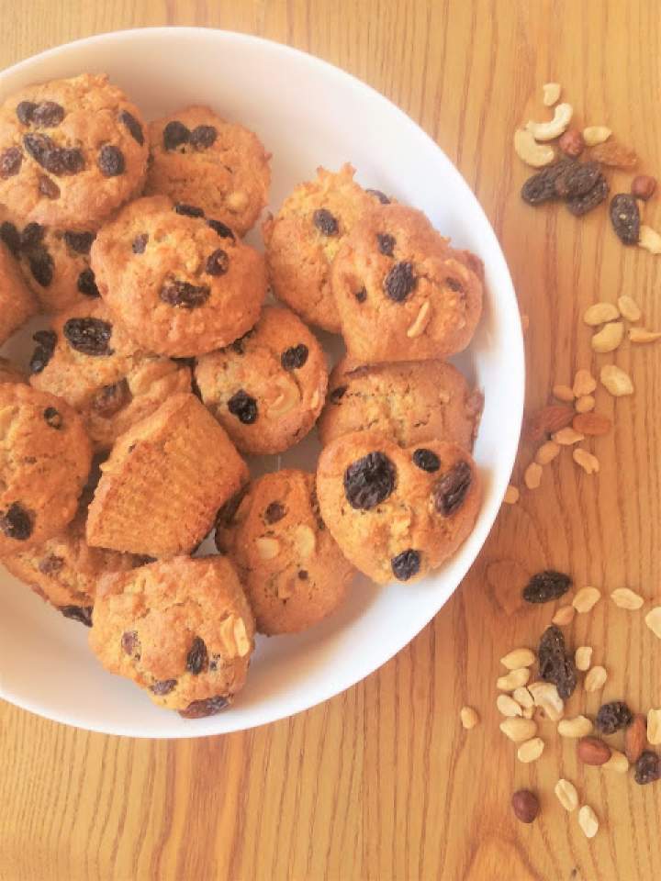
How wide is the dark raisin seen at <369, 481> where the fingers would close on it?
Answer: 0.017 meters.
Let me know the depth of the dark raisin seen at <369, 481>.
Answer: 0.450 meters.
Let's figure out how wide the muffin seen at <178, 278> is.
Answer: 0.063 meters.
